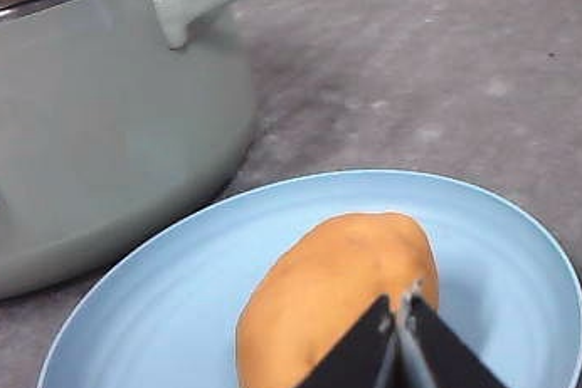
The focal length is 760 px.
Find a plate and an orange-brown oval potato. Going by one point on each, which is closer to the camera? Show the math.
Plate: at (137, 385), depth ≈ 29.1 cm
Orange-brown oval potato: at (360, 256), depth ≈ 25.6 cm
Depths: 25.6 < 29.1
Answer: orange-brown oval potato
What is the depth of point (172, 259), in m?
0.34
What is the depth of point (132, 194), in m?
0.34
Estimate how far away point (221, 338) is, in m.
0.31
